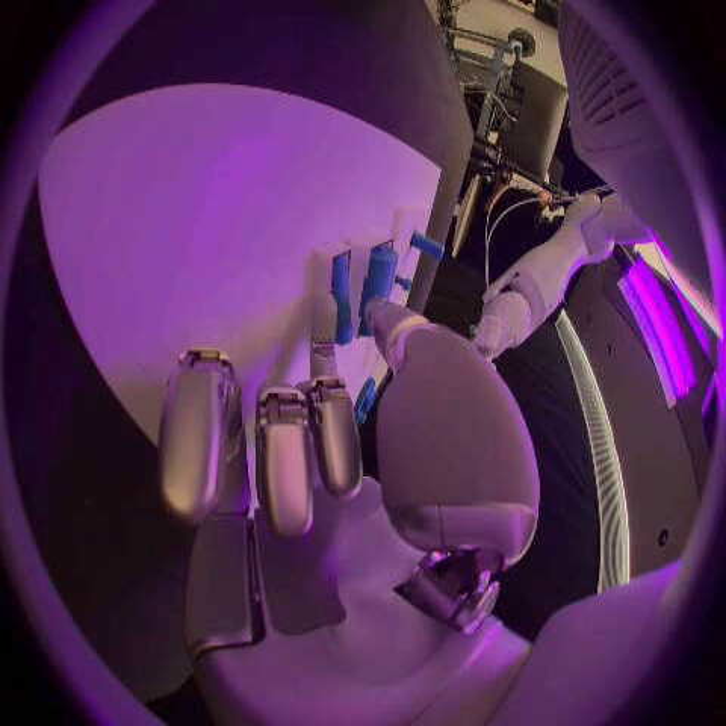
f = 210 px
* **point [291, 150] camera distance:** 6.9 cm.
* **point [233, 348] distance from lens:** 8.9 cm.
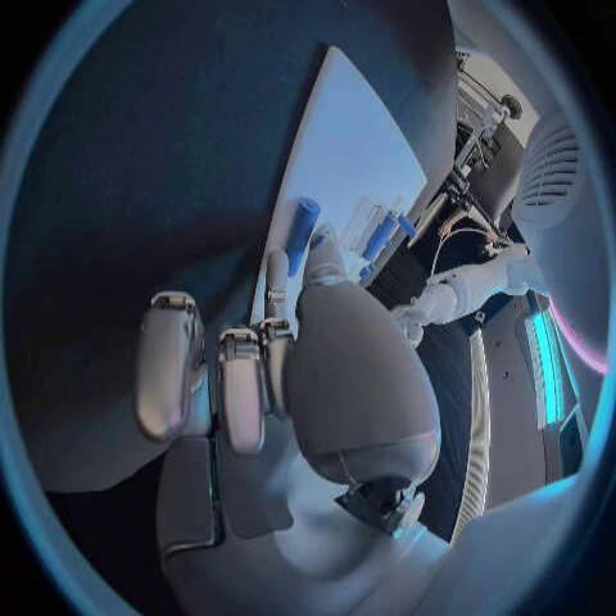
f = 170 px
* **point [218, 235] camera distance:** 8.5 cm.
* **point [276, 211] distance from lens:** 10.2 cm.
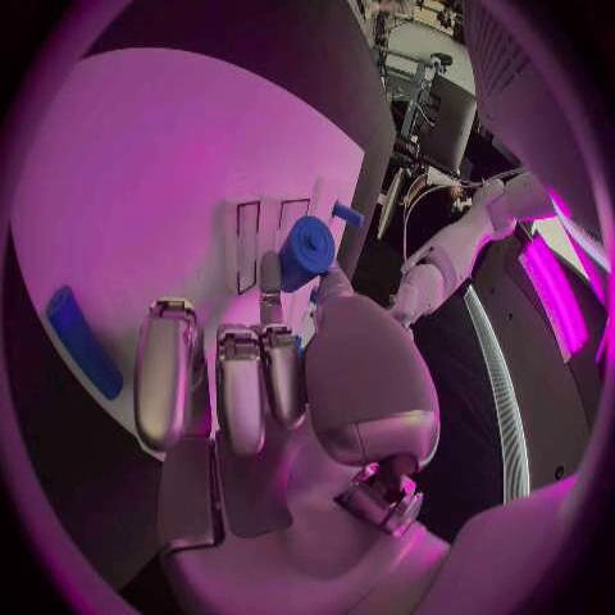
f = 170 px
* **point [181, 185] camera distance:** 6.5 cm.
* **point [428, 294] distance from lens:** 29.7 cm.
